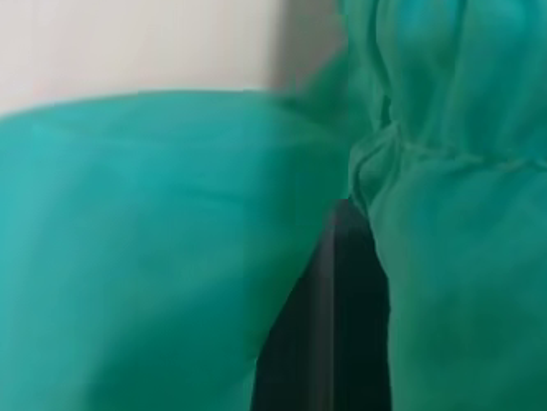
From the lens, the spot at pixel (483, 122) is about 6.2 centimetres away.
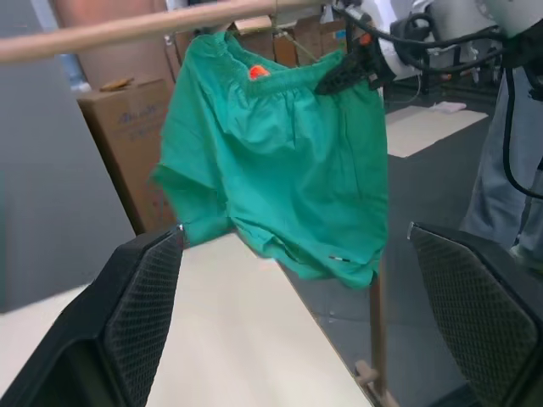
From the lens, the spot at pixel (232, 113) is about 43.0 centimetres away.
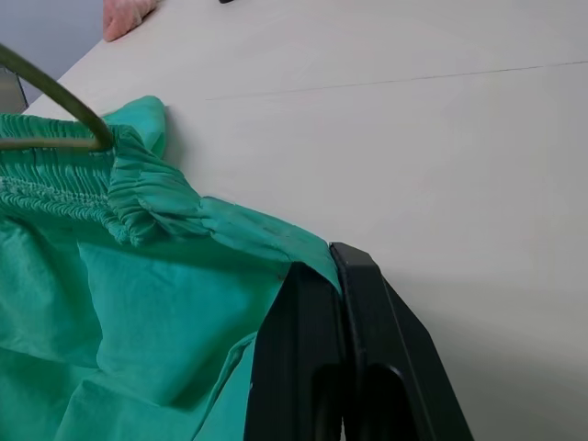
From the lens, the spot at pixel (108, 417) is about 13.0 centimetres away.
